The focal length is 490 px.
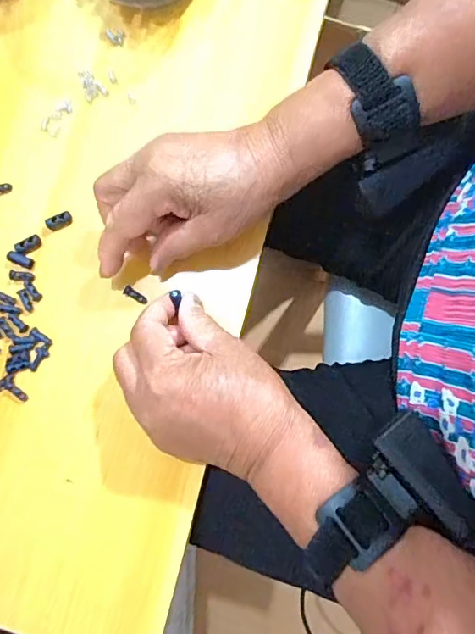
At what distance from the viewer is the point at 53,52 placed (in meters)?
0.38

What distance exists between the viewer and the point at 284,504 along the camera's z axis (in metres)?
0.27

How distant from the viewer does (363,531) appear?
250 millimetres

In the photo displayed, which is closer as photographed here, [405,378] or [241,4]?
[405,378]

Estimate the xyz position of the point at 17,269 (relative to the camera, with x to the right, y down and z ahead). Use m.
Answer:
(-0.160, -0.035, 0.361)

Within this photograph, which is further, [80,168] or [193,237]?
[80,168]

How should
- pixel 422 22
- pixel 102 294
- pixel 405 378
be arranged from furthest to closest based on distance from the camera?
pixel 102 294
pixel 405 378
pixel 422 22

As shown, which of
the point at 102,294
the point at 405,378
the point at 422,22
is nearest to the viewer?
the point at 422,22

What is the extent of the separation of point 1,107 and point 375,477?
37.2 centimetres

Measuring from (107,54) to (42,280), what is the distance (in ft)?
0.59

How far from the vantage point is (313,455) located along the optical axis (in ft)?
0.90

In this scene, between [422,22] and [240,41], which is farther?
[240,41]

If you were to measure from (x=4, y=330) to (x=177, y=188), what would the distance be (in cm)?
17.3

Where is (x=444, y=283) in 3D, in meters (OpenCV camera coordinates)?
(0.124, -0.020, 0.289)

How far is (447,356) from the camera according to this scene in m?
0.27

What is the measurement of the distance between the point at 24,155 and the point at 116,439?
0.723 feet

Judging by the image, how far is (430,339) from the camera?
0.939 ft

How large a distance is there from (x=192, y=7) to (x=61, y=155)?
0.15 metres

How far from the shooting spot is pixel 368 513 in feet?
0.84

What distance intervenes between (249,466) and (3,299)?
0.704ft

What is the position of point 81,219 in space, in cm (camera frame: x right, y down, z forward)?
(-11.4, -7.2, 36.1)

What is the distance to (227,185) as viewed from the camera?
0.29 m

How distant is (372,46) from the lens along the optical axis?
0.27 meters
